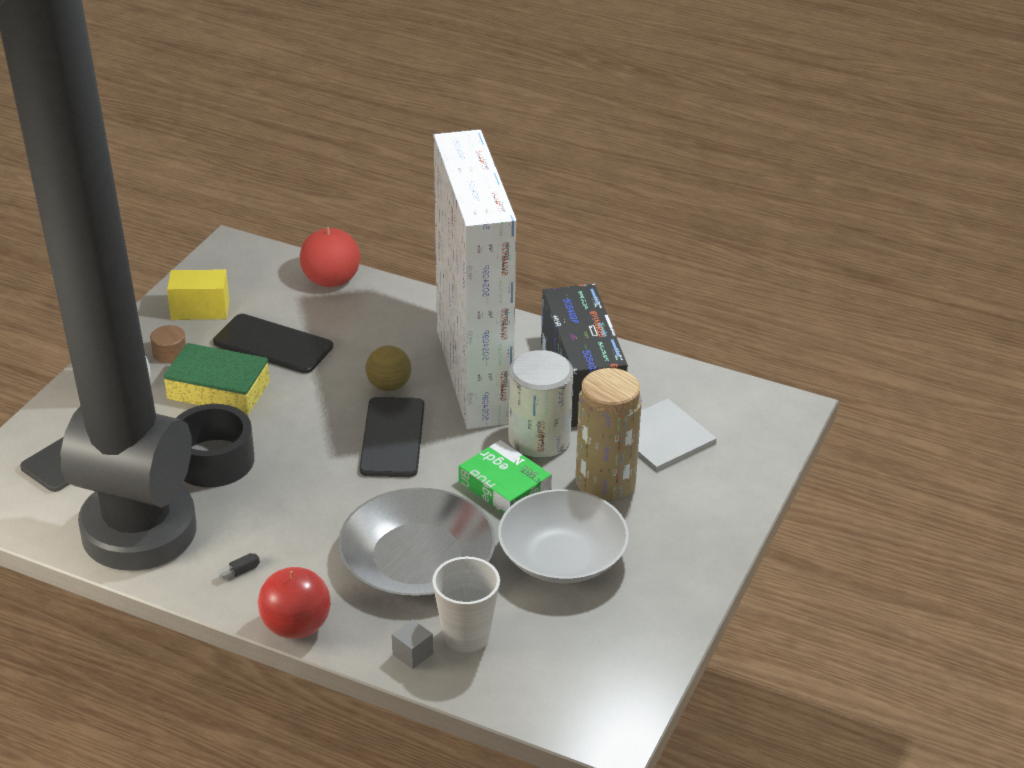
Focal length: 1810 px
Q1. the phone @ (x=392, y=437) or the point at (x=132, y=625) nearer to camera
A1. The phone @ (x=392, y=437).

Q2. Let me check the distance from the point at (x=62, y=402) to the phone @ (x=392, y=437). In metres, please.
A2. Roughly 0.41 m.

Q3. Tell me the distance from the viewpoint to the bowl @ (x=563, y=535). In metres, please.
A3. The depth is 2.03 m.

